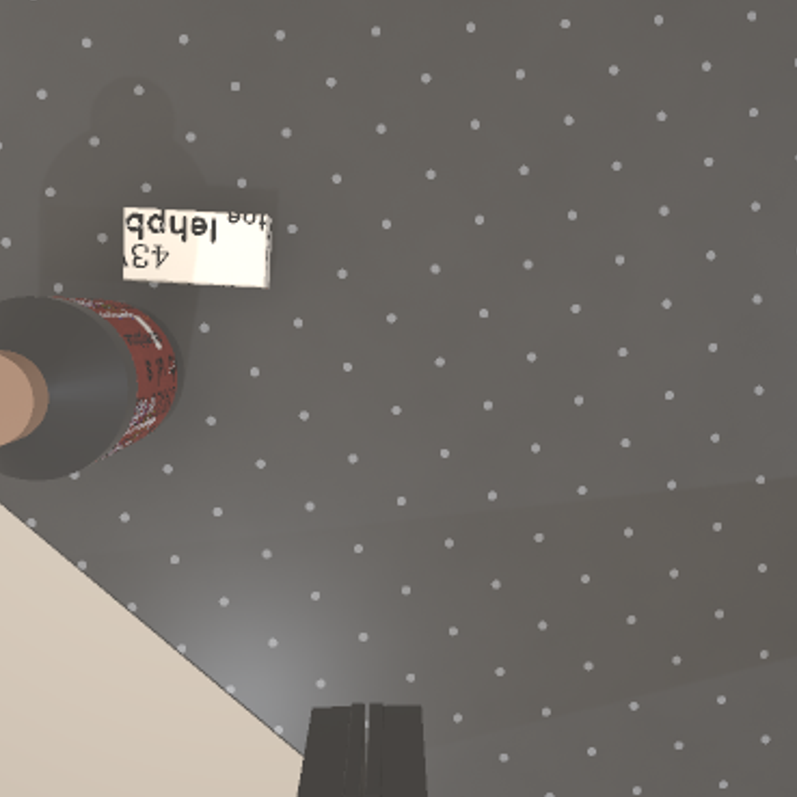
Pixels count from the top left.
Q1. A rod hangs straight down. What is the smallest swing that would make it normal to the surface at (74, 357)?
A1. ~53°

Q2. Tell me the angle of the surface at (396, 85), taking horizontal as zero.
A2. ~0°

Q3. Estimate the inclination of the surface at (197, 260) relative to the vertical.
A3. ~90°

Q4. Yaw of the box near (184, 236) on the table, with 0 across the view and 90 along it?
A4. ~3°

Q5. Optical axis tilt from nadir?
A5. ~5°

